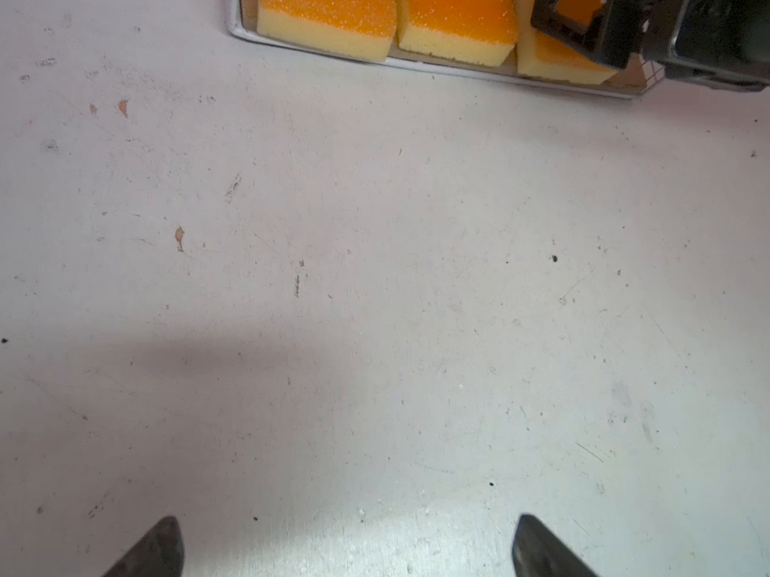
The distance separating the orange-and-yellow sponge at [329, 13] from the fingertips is twenty-one centimetres.
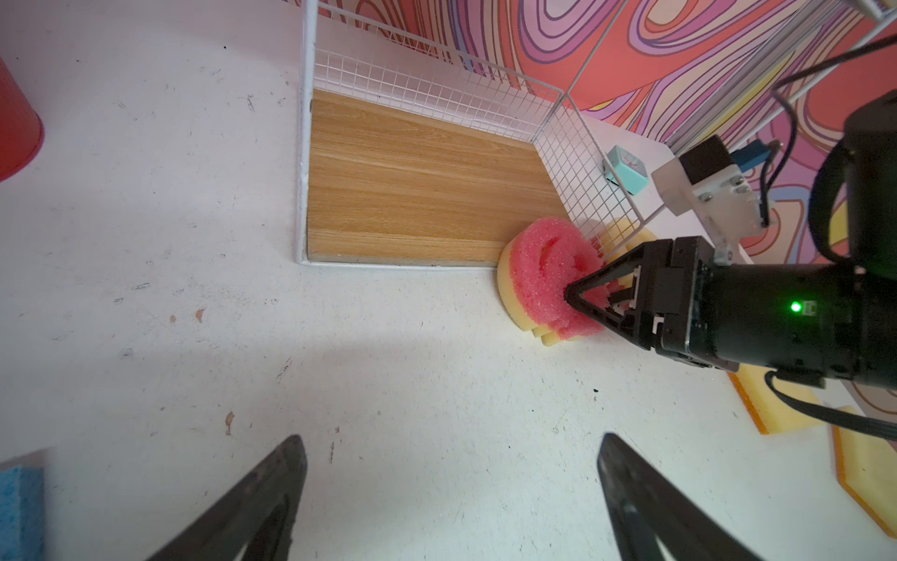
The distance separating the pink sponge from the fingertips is twenty-one centimetres.
